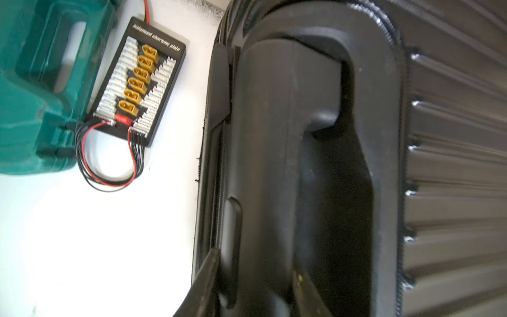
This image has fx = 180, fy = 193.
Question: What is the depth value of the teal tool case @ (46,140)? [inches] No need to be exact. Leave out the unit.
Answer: 6

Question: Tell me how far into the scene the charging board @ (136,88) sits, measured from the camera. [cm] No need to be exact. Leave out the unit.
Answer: 21

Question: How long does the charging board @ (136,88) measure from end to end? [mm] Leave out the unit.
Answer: 134

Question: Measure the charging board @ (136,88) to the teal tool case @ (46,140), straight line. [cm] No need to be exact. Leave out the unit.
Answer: 9

